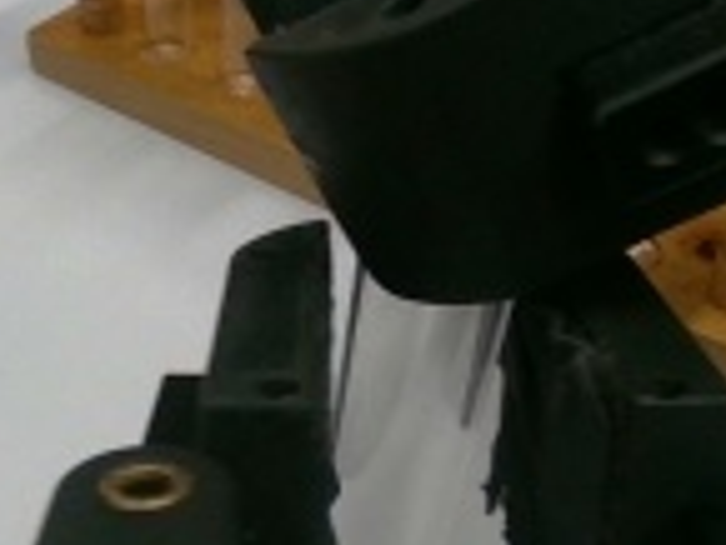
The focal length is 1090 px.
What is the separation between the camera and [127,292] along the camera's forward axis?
10.68 inches

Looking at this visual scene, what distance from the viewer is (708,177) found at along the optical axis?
74 millimetres

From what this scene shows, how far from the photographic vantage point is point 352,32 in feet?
0.23

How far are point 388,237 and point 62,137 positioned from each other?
10.29 inches

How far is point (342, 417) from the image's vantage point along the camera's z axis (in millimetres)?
92

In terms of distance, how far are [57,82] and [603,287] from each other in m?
0.28

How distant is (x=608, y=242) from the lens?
0.08m

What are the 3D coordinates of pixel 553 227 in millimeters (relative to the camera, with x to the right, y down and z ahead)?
(13, -3, 77)

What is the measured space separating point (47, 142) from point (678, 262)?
18.1 cm

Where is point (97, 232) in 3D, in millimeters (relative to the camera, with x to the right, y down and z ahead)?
(-71, -11, 288)

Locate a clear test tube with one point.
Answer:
(398,507)

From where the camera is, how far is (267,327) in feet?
0.28

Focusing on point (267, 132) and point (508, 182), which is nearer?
point (508, 182)

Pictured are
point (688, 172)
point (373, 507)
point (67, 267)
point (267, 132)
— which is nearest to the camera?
point (688, 172)

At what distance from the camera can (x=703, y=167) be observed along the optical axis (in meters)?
0.07

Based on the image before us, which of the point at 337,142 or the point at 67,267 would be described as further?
the point at 67,267

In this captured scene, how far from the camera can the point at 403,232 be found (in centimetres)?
7.7

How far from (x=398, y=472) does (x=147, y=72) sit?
0.25 meters
